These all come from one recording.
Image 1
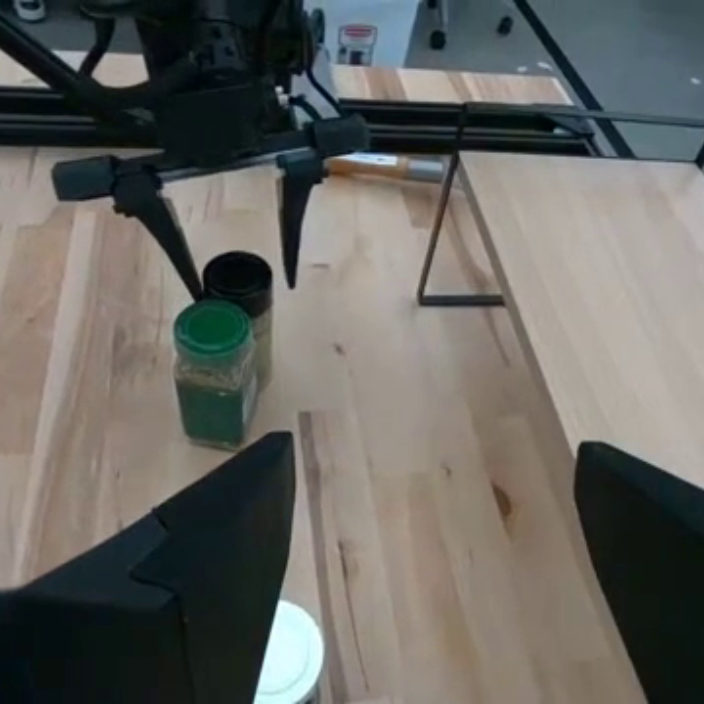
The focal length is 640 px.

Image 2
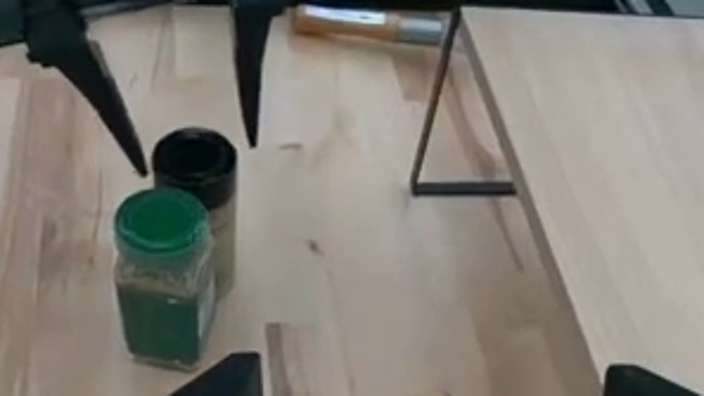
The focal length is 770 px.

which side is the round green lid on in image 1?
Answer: Left.
